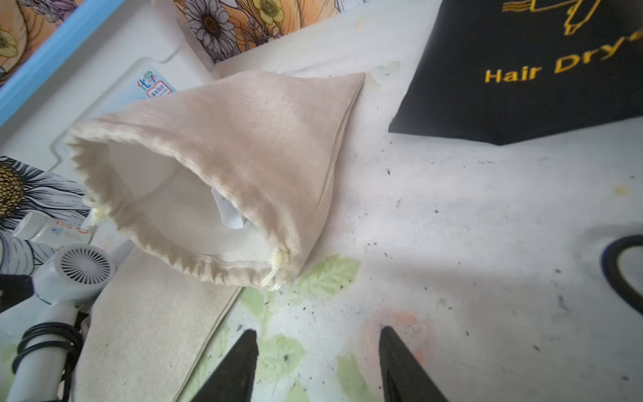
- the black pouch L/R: right
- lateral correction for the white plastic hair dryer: left
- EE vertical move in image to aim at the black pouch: up
